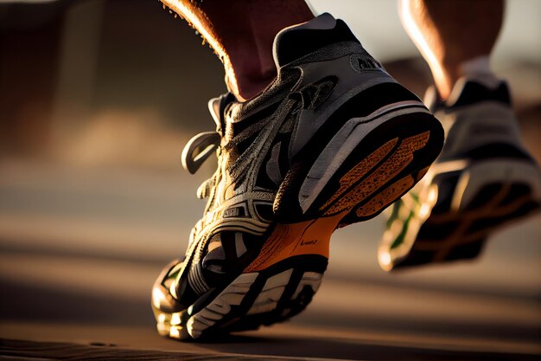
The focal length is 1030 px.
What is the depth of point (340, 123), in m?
0.737
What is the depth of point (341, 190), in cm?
74.0
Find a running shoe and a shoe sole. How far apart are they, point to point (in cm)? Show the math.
Running shoe: pixel (292, 180), depth ≈ 73.6 cm
Shoe sole: pixel (314, 227), depth ≈ 76.7 cm
Gap in the image plane ≈ 3.9 cm
Depth gap = 76.7 - 73.6 = 3.1 cm
Total distance = √(gap in the image plane² + depth gap²) = √(3.9² + 3.1²) = 5.0 cm
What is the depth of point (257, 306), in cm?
76.7
